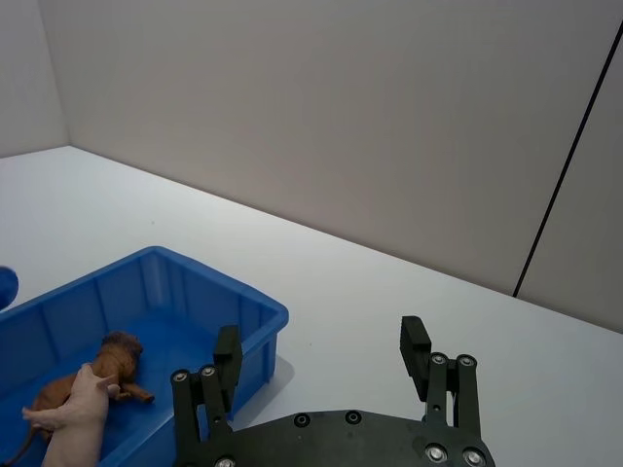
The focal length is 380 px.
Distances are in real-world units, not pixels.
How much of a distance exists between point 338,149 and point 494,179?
8.14 inches

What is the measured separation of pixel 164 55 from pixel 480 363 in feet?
2.119

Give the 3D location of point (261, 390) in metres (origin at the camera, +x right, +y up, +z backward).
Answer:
(-0.042, -0.138, -0.335)

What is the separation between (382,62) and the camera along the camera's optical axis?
0.464m

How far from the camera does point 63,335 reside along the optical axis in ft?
1.088

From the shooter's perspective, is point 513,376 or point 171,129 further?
point 171,129

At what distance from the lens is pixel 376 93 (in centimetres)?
48.2

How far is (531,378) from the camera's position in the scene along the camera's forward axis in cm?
36.7

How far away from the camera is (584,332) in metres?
0.428

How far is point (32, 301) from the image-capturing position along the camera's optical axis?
310mm

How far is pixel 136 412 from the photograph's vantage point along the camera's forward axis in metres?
0.304

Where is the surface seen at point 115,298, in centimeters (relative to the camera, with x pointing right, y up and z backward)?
(-18.6, -6.2, -36.6)

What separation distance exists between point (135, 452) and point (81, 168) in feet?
2.268

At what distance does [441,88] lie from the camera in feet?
1.442

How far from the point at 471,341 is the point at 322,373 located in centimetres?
16.9

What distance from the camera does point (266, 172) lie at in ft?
2.034

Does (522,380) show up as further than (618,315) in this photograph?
No

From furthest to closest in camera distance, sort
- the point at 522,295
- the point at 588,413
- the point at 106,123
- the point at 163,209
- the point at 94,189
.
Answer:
1. the point at 106,123
2. the point at 94,189
3. the point at 163,209
4. the point at 522,295
5. the point at 588,413

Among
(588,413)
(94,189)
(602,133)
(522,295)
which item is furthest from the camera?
(94,189)

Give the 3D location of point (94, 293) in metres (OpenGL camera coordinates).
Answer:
(-0.195, -0.054, -0.346)

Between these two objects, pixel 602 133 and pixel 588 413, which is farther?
pixel 602 133

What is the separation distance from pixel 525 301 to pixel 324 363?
27.8 cm

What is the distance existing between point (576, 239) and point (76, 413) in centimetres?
49.6
